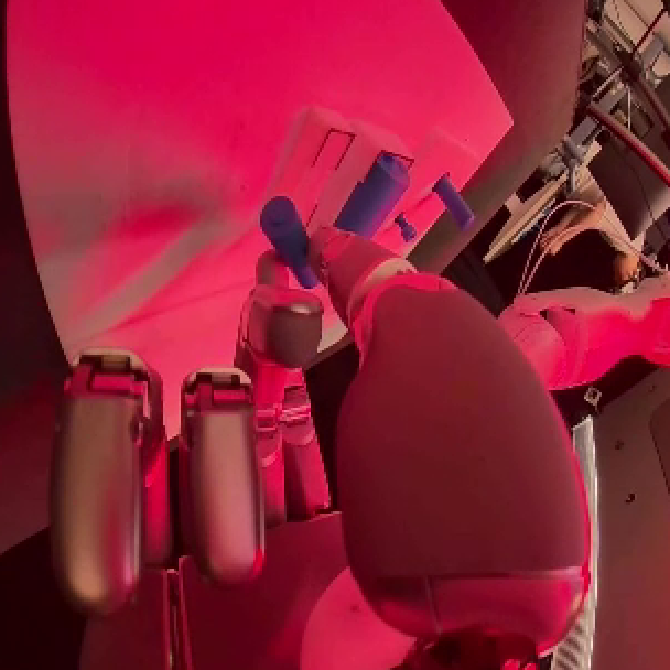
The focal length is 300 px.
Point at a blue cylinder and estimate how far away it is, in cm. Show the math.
Position in the image: (382, 186)
Edge pixels: (358, 186), (390, 209)
Size in the image = sqrt((390 - 358)^2 + (209 - 186)^2) = 39 px
True size ≈ 2.0 cm
Distance from the camera = focal length * true size / size in the image = 300 * 2.0 / 39 = 15.4 cm
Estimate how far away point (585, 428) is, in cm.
233.3
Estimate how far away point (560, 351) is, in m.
0.324
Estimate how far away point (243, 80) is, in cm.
8.5
